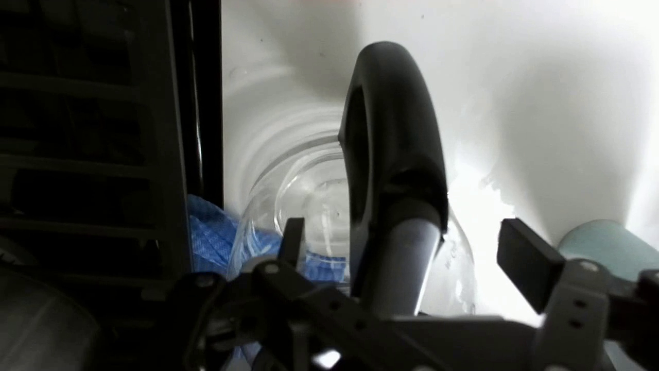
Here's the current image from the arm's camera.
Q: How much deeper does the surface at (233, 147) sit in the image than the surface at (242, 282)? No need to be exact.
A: About 6 inches.
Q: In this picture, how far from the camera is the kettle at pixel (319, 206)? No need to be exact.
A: About 12 inches.
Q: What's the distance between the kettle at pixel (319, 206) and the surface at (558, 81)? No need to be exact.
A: About 7 inches.
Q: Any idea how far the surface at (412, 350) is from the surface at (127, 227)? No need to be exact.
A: About 9 inches.
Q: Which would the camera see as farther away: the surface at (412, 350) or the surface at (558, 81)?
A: The surface at (558, 81).
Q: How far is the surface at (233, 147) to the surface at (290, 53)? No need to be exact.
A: About 3 inches.
